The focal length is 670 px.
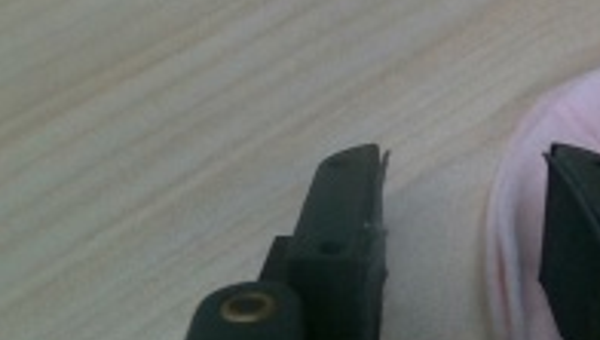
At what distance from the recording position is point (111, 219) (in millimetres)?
123

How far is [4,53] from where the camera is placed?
0.453 ft

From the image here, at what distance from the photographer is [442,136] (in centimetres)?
12.3

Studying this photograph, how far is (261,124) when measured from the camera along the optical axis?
0.13 metres

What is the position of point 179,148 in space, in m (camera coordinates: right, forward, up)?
(-0.022, 0.127, 0.004)

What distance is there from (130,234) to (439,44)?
0.224ft

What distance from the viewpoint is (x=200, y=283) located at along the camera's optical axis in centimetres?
11.8

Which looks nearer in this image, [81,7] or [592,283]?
[592,283]

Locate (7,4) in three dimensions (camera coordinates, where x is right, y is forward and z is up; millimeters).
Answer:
(-58, 142, 33)

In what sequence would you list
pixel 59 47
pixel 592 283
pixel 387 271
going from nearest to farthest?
pixel 592 283 < pixel 387 271 < pixel 59 47

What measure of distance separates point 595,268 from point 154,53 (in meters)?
0.09

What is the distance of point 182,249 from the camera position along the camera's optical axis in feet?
0.39

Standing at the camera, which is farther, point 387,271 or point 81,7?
point 81,7

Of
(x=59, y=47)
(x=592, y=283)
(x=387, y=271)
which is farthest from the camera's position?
(x=59, y=47)

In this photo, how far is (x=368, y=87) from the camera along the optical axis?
0.422ft

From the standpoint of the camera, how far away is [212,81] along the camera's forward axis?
132 millimetres

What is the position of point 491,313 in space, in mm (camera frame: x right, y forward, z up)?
(33, 110, -25)

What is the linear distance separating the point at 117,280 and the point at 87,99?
0.04 meters

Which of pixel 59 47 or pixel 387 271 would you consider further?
pixel 59 47

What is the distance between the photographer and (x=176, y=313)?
11.6 cm

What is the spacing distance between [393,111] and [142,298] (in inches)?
2.19
